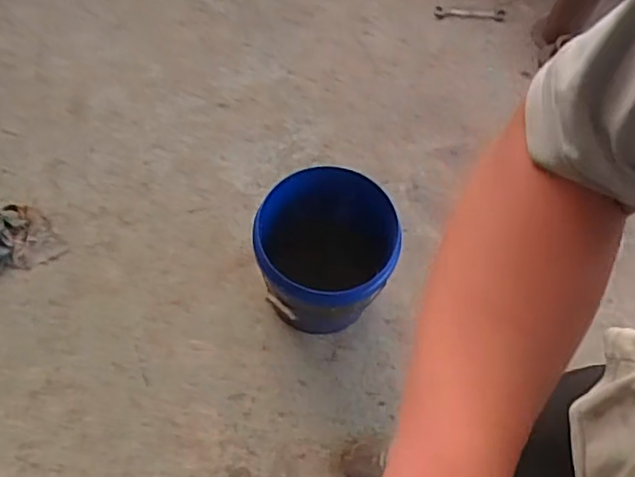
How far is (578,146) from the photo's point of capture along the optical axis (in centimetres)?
31.4

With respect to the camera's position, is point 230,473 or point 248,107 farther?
point 248,107

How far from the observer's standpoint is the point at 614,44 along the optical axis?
29.7 centimetres

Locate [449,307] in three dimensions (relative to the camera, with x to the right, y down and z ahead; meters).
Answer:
(0.074, 0.039, 0.345)

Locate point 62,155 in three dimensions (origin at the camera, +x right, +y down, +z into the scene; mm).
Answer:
(-653, -213, 1550)

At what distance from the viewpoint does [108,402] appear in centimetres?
129.8

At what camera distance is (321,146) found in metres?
1.519

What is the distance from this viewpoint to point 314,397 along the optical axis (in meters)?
1.299

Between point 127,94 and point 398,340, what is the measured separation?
0.934m

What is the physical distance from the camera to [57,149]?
1.561 m

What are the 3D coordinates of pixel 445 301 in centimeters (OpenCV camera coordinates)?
(7.2, 3.5, 34.7)

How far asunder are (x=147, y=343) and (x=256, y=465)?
0.356 metres

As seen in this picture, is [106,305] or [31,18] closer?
[106,305]

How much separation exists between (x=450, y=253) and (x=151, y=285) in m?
1.152

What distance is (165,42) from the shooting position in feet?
5.467

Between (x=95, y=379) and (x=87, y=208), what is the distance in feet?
1.401

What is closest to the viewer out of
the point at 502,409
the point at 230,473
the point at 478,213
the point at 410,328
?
the point at 502,409

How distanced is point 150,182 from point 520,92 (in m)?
0.946

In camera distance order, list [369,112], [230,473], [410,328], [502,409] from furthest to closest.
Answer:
[369,112] → [410,328] → [230,473] → [502,409]

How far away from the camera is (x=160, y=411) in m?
1.290

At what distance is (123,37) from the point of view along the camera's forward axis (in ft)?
5.431

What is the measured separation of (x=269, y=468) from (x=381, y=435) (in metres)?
0.237
